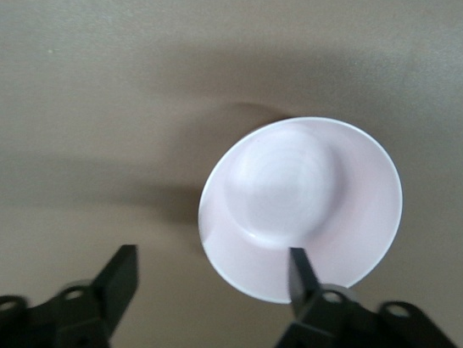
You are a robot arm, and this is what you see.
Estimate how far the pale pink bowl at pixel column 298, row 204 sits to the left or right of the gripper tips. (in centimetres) Roughly 5.6 centimetres right for the pale pink bowl at pixel column 298, row 204.
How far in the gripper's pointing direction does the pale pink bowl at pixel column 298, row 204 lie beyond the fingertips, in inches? About 2.7 inches, forward only.
